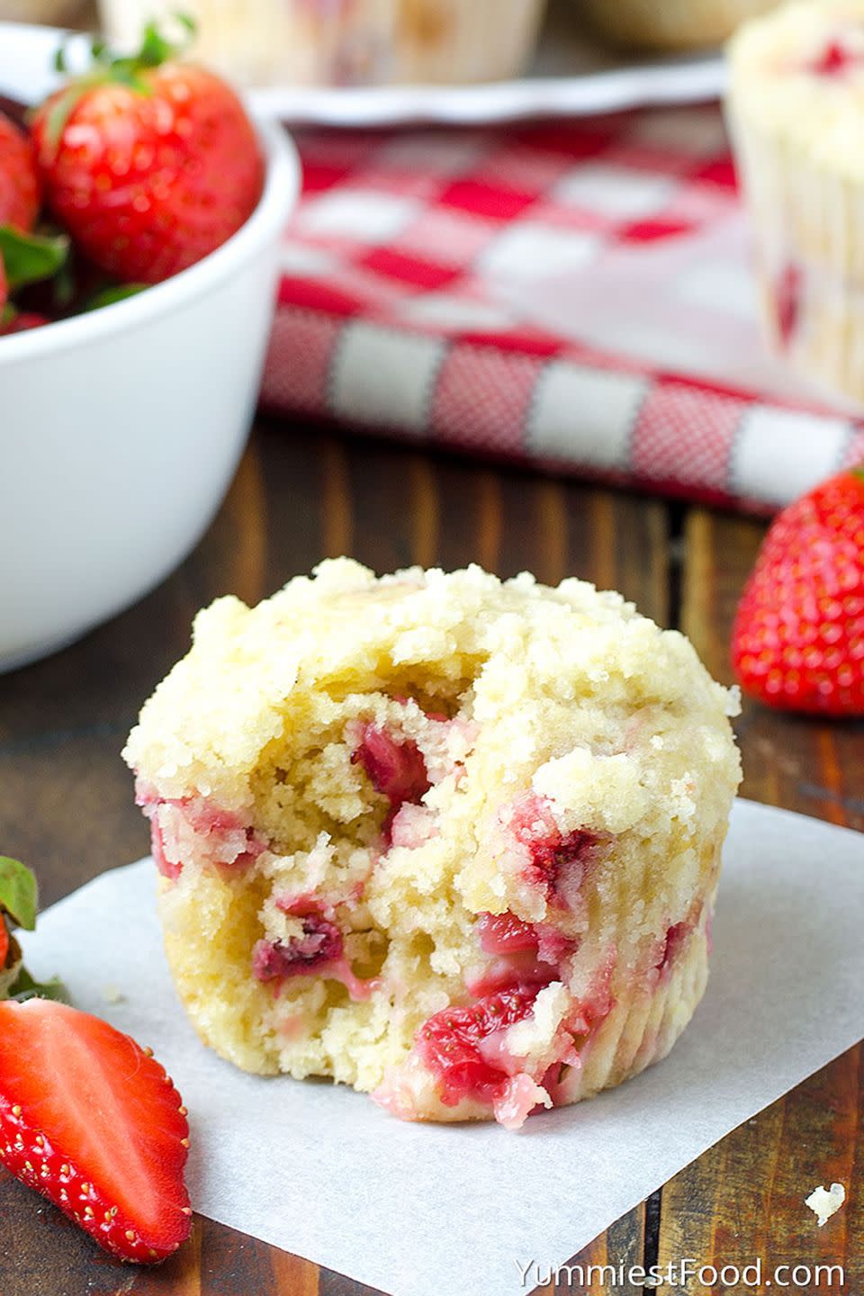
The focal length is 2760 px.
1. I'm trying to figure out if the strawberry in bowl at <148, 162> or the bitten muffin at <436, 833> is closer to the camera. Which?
bitten muffin
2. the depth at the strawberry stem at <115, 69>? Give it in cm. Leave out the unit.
41.7
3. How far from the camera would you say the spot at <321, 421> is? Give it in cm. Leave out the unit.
48.9
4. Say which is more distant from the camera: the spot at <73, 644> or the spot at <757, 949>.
spot at <73, 644>
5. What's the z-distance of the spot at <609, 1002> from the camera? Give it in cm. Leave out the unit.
33.3
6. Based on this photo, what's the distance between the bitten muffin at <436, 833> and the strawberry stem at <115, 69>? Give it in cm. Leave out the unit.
14.4
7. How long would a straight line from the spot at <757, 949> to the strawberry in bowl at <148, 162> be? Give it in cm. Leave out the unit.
14.9
